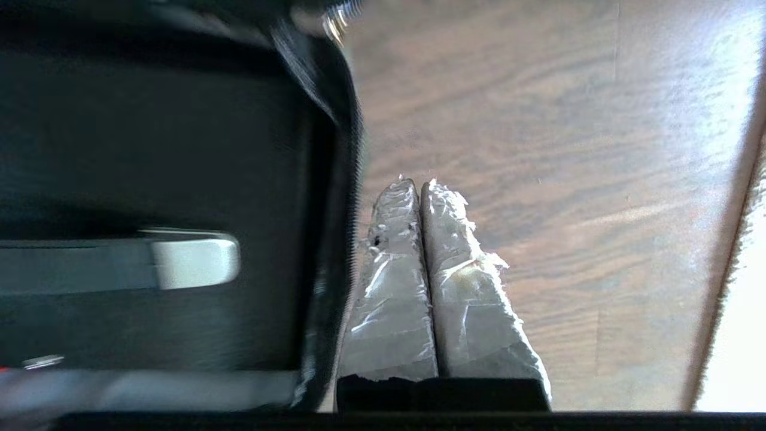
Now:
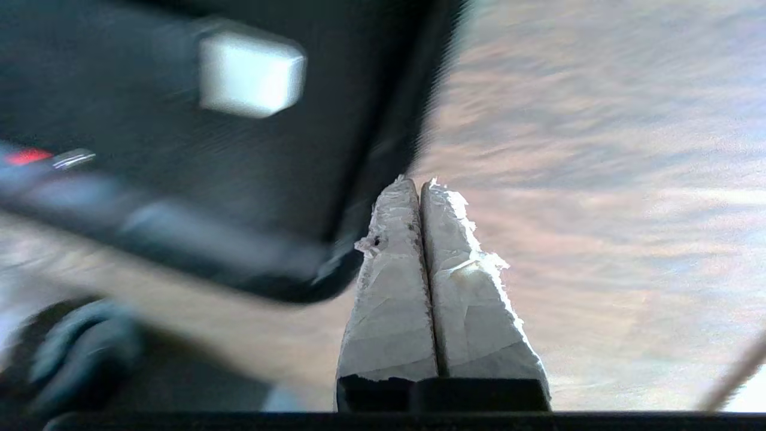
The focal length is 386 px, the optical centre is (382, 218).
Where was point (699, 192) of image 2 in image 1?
[599, 219]
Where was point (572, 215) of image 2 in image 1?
[507, 267]
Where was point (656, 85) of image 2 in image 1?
[532, 151]
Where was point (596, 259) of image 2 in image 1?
[541, 296]
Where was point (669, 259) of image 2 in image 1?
[600, 278]
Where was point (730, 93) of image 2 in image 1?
[587, 143]
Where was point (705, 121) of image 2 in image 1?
[579, 167]
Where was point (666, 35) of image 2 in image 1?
[524, 116]
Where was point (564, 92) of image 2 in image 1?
[464, 174]
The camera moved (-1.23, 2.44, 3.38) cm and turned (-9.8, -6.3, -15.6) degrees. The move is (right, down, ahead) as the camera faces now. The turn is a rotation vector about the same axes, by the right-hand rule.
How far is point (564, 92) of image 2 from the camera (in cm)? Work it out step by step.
In image 1: (464, 174)
Lens distortion: small
Corrected for the turn = (464, 174) rotated by (9.8, 6.3, 15.6) degrees = (531, 135)
Shift in y = 135 - 92 = 43 px
Pixels from centre = 135 - 218 = -83 px
Depth = (focal length * move down - pixels from centre * move ahead) / shift = (386 * 2.44 - (-83) * 3.38) / 43 = (941.84 - (-280.54)) / 43 = 1222.38 / 43 = 28.4 cm
